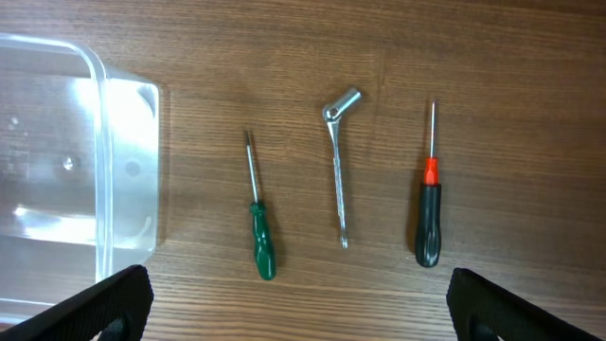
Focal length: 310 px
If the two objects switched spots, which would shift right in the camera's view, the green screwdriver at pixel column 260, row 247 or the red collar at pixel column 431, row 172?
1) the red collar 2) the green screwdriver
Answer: 2) the green screwdriver
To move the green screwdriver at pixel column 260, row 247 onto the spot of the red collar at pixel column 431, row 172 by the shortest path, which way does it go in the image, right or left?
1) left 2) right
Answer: 2) right
